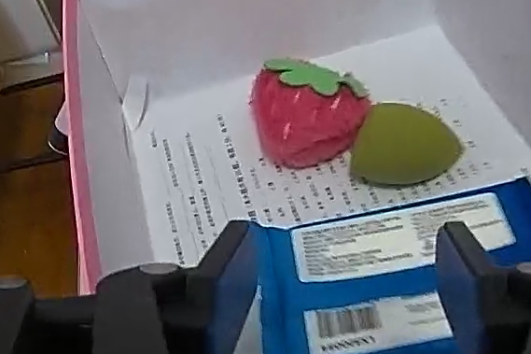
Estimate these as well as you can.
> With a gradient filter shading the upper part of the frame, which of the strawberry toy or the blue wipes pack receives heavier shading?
the strawberry toy
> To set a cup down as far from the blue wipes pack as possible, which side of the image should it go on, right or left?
left
